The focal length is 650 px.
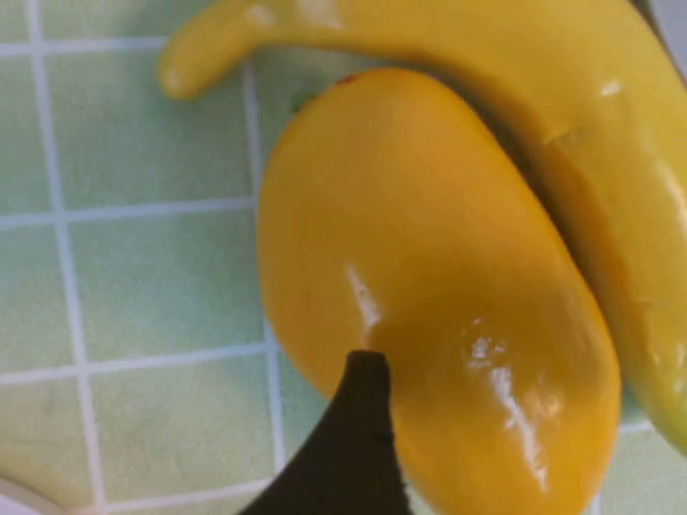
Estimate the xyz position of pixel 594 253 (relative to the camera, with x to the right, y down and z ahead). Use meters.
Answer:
(0.060, -0.003, 0.154)

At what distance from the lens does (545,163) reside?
150 mm

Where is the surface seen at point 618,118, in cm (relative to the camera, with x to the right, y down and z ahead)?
(5.9, -3.1, 13.8)

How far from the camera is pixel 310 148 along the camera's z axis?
133 millimetres

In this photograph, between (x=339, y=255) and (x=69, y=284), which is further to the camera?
(x=69, y=284)

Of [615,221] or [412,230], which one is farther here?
[615,221]

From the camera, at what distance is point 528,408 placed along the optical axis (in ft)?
0.410

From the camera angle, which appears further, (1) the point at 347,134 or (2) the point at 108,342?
(2) the point at 108,342

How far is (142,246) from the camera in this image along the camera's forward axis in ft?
0.537

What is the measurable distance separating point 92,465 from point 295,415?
0.054 meters

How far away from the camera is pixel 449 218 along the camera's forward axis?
125 mm

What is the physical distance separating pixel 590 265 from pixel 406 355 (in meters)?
0.058

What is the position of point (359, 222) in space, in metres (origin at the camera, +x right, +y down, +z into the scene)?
(0.004, -0.009, 0.128)

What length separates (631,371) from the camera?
16.0 centimetres

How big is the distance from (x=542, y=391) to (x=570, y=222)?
4.8 centimetres

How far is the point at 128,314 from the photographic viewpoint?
0.544ft

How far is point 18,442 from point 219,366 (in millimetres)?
54

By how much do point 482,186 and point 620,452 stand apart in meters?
0.112

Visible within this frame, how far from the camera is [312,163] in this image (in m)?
0.132

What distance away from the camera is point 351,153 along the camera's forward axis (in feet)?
0.423

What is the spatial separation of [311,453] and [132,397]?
10.5 cm
